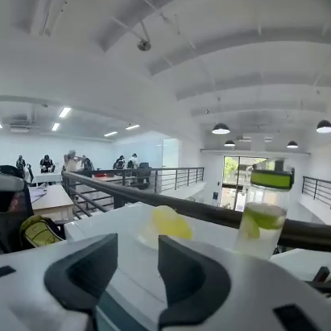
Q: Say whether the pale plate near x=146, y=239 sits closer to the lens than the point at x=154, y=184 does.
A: Yes
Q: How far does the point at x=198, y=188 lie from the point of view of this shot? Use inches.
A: 253 in
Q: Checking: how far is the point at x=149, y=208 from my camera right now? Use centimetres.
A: 41 cm
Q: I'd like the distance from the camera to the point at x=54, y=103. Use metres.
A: 1.37 m
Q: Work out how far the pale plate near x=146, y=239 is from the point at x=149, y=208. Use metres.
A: 0.18 m
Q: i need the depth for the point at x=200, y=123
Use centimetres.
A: 613 cm
